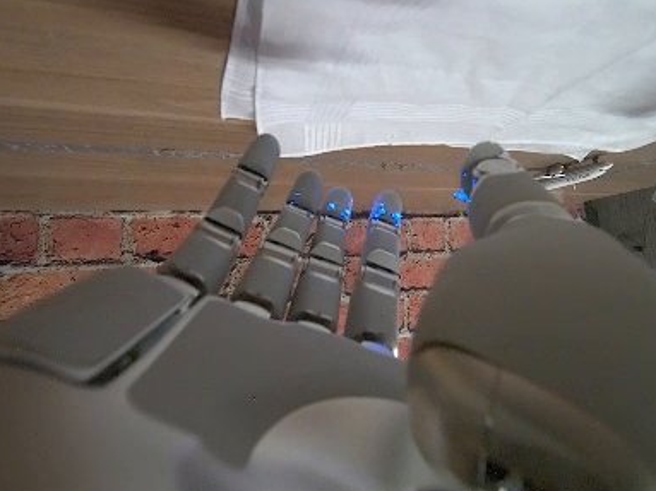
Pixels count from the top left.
Operator: The point at (x=441, y=21) is how far from the camera, in mm? Just the number.
Robot: 187
Operator: Relative to the camera, is the point at (x=367, y=67) nearer than the point at (x=113, y=11)? (yes/no)
Robot: No
Operator: closest to cam between the point at (x=2, y=43) and the point at (x=502, y=67)?
Robot: point at (x=2, y=43)
Operator: Camera-to-point at (x=53, y=48) range, in mm? Just the number.
Robot: 195
Operator: what depth is the point at (x=2, y=242) at
[mm] Just the number.
Robot: 511
